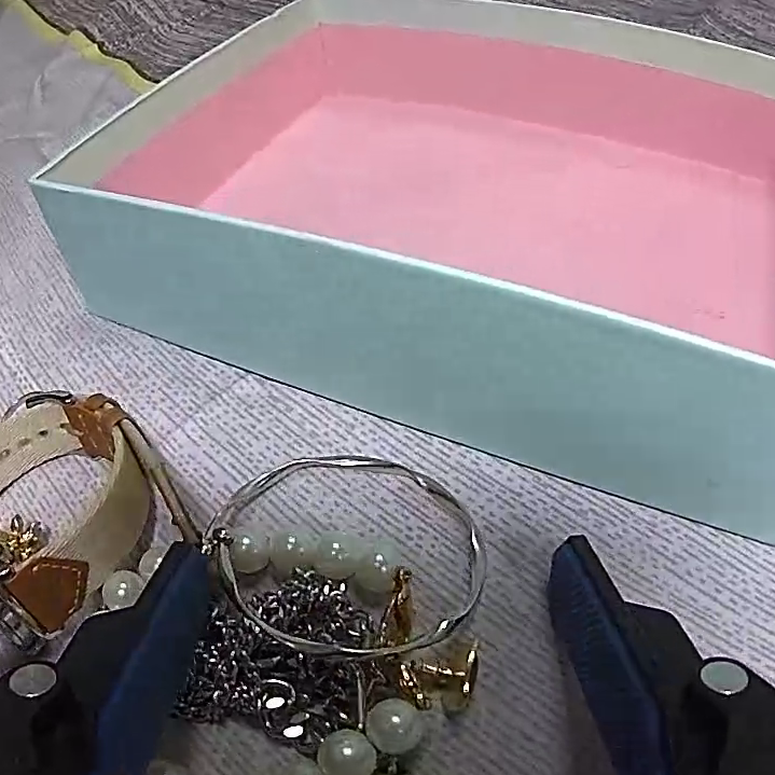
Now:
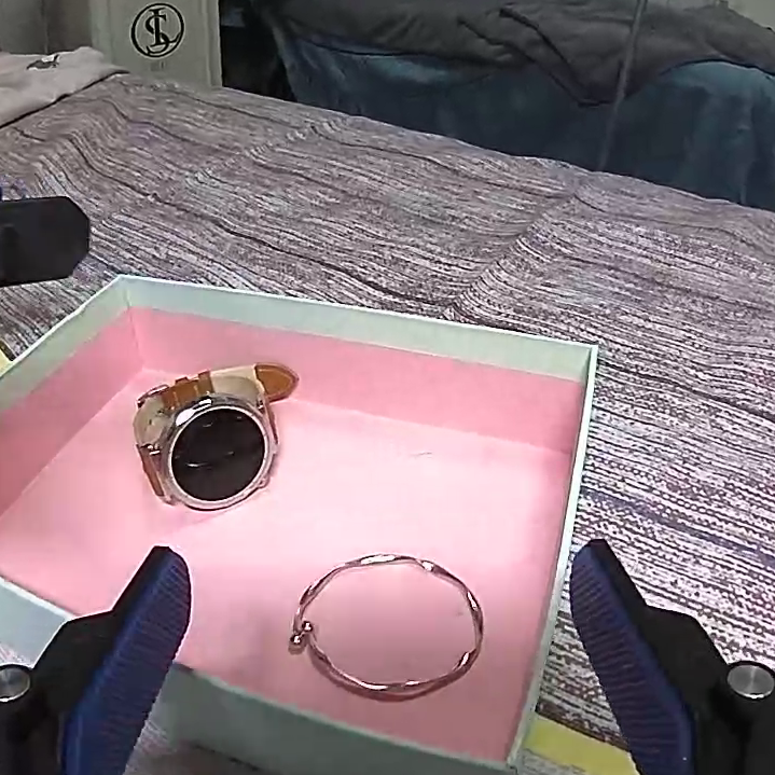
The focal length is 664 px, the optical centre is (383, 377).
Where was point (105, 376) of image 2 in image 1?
[294, 94]
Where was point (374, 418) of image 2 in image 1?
[596, 140]
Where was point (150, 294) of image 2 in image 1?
[343, 8]
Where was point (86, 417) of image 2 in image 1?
[274, 134]
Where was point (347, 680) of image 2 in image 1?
hidden
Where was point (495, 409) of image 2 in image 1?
[726, 134]
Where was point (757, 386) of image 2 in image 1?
out of view
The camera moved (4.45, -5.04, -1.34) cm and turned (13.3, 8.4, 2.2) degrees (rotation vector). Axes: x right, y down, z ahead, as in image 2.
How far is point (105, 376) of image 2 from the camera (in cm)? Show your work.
In image 1: (294, 94)
Lens distortion: too large to triangulate
Depth by eye ≈ 26.3 cm
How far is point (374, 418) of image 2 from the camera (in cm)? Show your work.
In image 1: (596, 140)
Lens distortion: too large to triangulate
Depth by eye ≈ 25.8 cm
